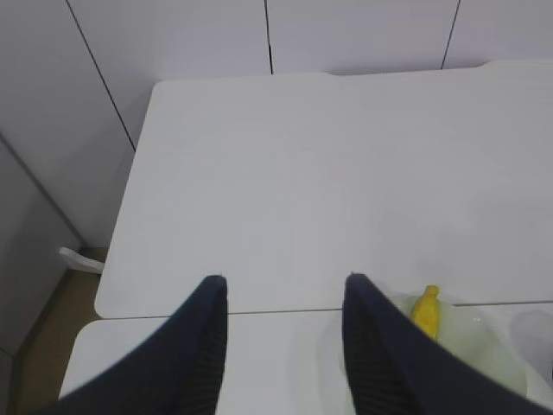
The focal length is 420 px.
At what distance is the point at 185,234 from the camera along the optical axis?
2.403 feet

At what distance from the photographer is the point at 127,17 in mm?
909

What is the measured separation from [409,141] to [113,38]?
0.674 metres

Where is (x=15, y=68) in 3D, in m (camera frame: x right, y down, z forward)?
(-0.612, -0.291, 1.004)

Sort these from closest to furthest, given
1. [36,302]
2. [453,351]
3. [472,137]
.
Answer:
[453,351] < [472,137] < [36,302]

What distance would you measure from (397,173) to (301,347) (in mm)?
373

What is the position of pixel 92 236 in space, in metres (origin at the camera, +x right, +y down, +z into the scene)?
(-0.670, 0.156, 1.548)

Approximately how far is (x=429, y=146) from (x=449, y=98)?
165mm

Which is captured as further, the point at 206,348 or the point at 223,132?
the point at 223,132

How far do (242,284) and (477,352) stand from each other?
1.104 ft

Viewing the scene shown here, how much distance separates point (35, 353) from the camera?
1.324 m

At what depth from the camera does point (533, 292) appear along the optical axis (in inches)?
24.59

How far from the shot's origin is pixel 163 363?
0.249 feet

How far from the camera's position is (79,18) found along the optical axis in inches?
35.82

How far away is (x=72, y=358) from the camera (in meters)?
0.606

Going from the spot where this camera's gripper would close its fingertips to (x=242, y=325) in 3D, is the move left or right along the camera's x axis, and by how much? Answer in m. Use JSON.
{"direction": "left", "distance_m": 0.053}

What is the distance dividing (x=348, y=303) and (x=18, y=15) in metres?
1.053

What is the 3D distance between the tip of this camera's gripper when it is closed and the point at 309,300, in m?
0.536

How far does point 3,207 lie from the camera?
119.7 centimetres

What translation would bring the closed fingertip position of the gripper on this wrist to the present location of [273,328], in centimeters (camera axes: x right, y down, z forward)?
(-0.8, 16.4, 49.3)

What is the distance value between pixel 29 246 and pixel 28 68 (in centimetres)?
57.8

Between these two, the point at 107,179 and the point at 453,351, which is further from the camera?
the point at 107,179

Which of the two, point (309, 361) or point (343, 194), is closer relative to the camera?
point (309, 361)

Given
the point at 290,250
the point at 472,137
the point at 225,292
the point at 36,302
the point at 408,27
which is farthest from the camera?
the point at 36,302

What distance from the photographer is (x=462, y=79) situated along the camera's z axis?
964 mm

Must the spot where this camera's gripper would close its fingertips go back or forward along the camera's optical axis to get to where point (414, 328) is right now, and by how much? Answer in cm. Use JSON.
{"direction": "back", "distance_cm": 3.2}

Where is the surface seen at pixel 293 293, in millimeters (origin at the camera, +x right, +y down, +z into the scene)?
(25, 153, 647)
